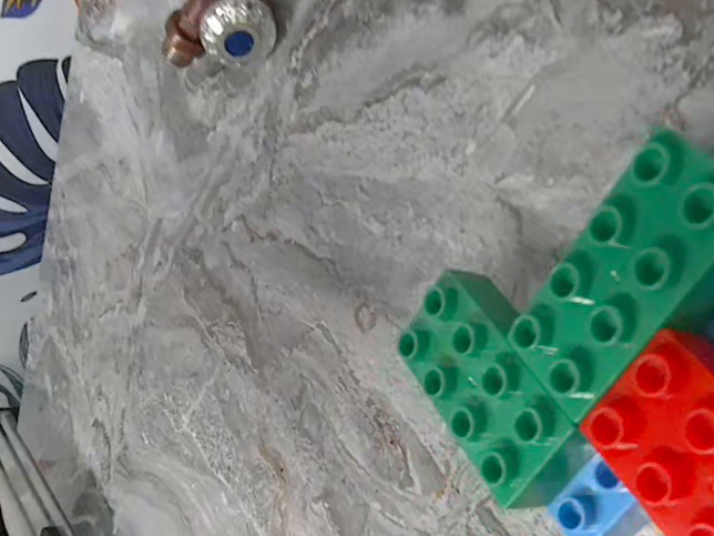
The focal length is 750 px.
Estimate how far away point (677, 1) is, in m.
0.212
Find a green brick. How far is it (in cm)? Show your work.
Position in the image: (524, 446)
Opposite edges: (429, 291), (560, 489)
Apparent size = √((560 − 429)² + (489 − 291)²) = 237 px
True size ≈ 6.6 cm
Depth = focal length × true size / apparent size = 750 × 6.6 / 237 = 20.9 cm
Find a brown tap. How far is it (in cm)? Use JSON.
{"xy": [228, 16], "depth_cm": 36.1}
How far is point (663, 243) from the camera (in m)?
0.171
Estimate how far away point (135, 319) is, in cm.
51.5
